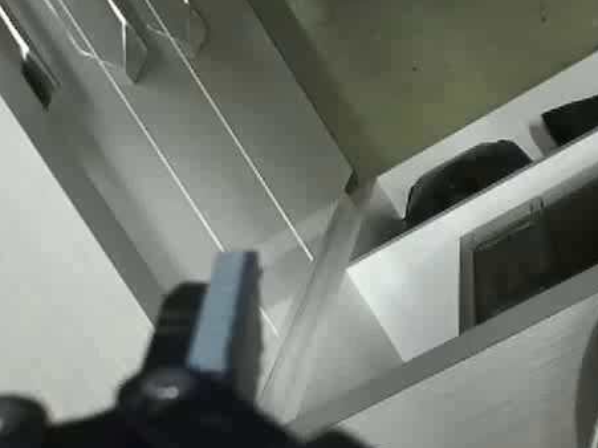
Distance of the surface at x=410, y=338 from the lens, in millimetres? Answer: Somewhere near 1019 millimetres.
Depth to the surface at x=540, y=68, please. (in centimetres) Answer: 138.6 centimetres or so.
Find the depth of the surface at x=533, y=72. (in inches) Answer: Looks like 54.7 inches.
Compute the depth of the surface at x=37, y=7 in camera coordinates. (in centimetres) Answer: Estimated at 70.9 centimetres.
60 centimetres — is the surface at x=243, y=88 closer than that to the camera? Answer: no
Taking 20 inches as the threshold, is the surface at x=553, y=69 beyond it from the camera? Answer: yes
